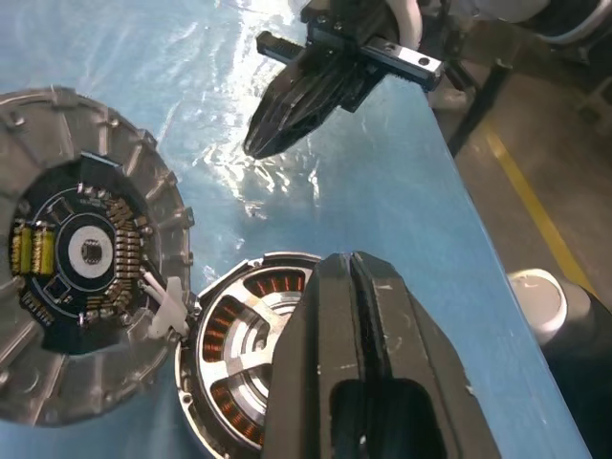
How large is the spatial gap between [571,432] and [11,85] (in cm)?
41.1

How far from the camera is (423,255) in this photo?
24.5cm

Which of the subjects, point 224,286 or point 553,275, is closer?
point 224,286

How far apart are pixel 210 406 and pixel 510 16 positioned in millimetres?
312

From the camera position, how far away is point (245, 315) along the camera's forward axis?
155 mm

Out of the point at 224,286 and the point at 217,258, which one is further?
the point at 217,258

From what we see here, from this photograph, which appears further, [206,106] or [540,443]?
[206,106]

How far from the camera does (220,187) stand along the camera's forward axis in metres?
0.241

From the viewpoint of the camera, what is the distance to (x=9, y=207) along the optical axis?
0.088 meters

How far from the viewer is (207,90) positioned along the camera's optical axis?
306mm

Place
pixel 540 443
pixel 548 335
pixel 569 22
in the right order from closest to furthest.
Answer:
1. pixel 540 443
2. pixel 569 22
3. pixel 548 335

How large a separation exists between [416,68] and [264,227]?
0.395ft

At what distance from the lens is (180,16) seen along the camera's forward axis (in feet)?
1.236

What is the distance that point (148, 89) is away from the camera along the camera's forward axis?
11.47 inches

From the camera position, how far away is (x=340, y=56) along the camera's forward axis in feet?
0.618

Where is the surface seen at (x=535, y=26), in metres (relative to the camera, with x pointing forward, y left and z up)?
(0.276, -0.170, 0.156)

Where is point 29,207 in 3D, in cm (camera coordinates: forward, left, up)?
(9.4, 7.1, 0.7)

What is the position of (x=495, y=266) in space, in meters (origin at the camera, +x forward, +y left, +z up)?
(0.253, -0.127, -0.022)

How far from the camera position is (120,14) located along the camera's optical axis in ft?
1.163

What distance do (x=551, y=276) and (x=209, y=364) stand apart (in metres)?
0.356

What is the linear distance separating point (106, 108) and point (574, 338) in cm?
40.8

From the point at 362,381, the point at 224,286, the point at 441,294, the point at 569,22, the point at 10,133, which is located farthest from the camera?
the point at 569,22

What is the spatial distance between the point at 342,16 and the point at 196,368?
6.73 inches
